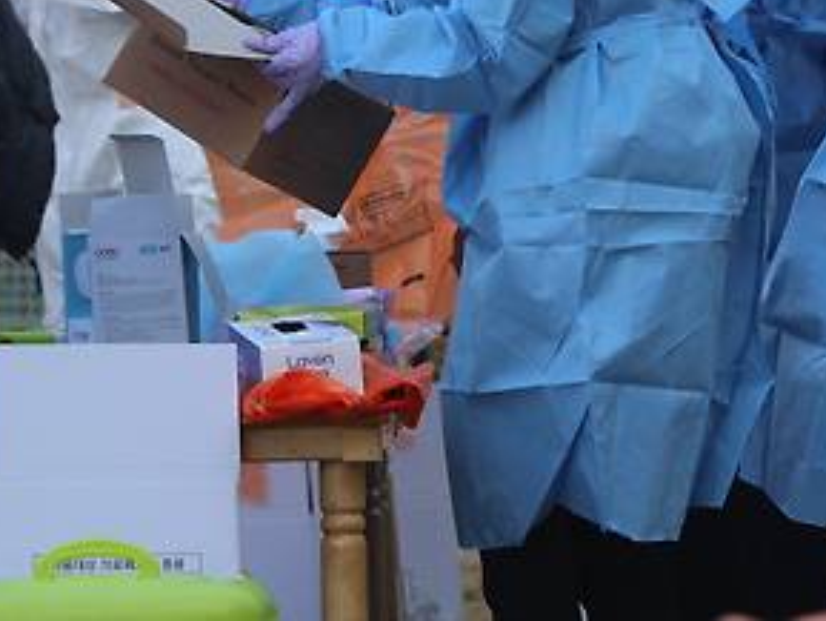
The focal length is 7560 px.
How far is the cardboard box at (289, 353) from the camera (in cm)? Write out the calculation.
Opposite edges: (236, 349), (362, 353)
Actual size ≈ 17.8 cm
Size in the image = √((362 − 236)² + (353 − 349)²) = 126 px
Depth = focal length × actual size / size in the image = 7560 × 17.8 / 126 = 1068.0 cm
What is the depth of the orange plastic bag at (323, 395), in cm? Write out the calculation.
Opposite edges: (242, 392), (429, 395)
Actual size ≈ 25.9 cm
Size in the image = √((429 − 242)² + (395 − 392)²) = 187 px
Depth = focal length × actual size / size in the image = 7560 × 25.9 / 187 = 1047.1 cm
